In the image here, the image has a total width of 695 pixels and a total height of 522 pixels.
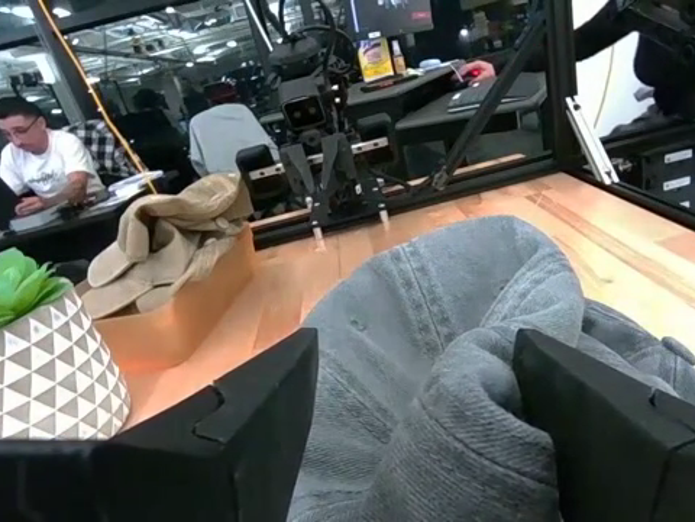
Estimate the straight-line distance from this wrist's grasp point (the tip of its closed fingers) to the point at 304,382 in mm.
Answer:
33

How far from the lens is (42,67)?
340.9 cm

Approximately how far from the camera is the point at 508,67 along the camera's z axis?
26.99 inches

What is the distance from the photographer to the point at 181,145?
11.651 feet

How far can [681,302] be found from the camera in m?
0.36

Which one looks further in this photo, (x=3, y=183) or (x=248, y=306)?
(x=3, y=183)

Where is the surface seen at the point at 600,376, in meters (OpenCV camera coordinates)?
(0.042, 0.019, 0.075)

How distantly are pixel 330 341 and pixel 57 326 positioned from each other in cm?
30.2

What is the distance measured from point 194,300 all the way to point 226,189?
0.15m

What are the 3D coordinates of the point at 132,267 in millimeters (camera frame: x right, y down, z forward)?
(-246, 8, 554)

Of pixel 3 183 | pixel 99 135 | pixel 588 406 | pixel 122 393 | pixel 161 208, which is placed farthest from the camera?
pixel 99 135

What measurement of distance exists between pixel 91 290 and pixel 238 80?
10.518 feet

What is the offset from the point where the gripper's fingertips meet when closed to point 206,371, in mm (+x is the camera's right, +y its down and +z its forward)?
(-154, 88, 356)

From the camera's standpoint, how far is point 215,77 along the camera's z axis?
11.255 ft

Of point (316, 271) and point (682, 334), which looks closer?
point (682, 334)

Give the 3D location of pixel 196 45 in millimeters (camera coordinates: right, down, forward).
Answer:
(-1059, -1512, 3365)

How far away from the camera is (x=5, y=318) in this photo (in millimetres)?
346

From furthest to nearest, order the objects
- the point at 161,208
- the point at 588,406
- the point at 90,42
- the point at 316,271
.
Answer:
the point at 90,42, the point at 316,271, the point at 161,208, the point at 588,406

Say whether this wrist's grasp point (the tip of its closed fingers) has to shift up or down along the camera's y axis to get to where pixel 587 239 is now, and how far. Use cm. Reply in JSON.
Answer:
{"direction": "up", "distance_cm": 4.3}

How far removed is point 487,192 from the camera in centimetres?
74.0

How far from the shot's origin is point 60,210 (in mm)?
2207

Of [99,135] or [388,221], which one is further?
[99,135]

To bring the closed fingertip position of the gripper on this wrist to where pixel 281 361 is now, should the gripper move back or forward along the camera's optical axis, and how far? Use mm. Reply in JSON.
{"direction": "back", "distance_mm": 27}

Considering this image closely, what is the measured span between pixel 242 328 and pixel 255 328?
1.8 cm

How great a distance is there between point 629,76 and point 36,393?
3.016 ft

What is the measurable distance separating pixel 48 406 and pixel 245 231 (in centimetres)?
33.3

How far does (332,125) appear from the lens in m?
0.56
